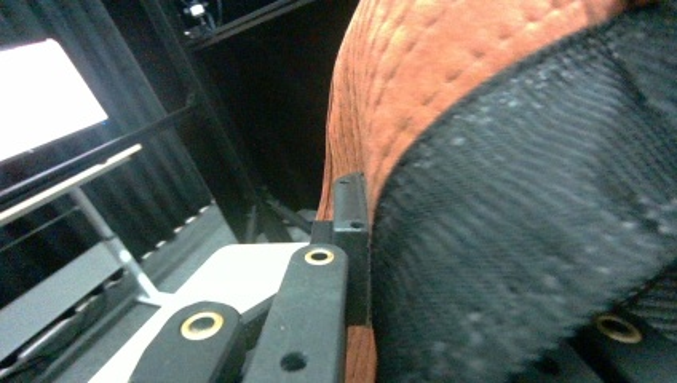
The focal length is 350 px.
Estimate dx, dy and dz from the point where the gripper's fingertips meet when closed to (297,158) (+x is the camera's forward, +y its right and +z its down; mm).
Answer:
(1537, -204, -165)

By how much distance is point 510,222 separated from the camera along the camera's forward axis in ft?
0.20

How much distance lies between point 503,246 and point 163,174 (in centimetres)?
244.9

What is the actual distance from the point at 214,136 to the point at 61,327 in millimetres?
1351

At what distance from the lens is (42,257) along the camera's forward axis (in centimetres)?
155.2

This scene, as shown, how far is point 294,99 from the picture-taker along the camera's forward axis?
1486 mm

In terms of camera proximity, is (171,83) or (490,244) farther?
(171,83)

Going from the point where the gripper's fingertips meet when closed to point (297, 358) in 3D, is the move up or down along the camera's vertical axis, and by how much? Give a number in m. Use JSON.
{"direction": "down", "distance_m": 0.020}

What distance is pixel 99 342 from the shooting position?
5.079 feet

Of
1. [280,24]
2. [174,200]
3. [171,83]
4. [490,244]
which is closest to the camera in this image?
[490,244]

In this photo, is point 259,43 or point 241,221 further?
point 241,221

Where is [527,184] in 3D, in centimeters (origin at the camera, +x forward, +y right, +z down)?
(6.3, 3.4, -0.1)

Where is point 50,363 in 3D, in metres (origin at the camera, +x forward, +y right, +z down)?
(1.538, -1.288, 0.765)

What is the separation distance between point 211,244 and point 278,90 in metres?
1.05

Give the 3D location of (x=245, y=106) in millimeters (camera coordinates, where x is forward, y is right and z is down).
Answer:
(1563, -423, -388)

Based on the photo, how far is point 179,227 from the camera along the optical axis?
2.33 metres

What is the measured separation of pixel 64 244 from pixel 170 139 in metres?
0.89

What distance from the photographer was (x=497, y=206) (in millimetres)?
64

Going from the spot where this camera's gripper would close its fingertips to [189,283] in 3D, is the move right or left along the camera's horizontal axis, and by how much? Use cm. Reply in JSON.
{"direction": "left", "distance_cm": 25.3}

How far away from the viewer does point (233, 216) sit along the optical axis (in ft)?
5.09

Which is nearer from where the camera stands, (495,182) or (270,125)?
(495,182)

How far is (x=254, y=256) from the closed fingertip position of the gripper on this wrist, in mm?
490

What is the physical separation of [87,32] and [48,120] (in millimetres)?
738

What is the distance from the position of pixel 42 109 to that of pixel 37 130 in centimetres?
7.8

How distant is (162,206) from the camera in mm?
2212

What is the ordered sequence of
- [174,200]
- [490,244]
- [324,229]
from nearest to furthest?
1. [490,244]
2. [324,229]
3. [174,200]

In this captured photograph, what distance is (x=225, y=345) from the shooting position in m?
0.06
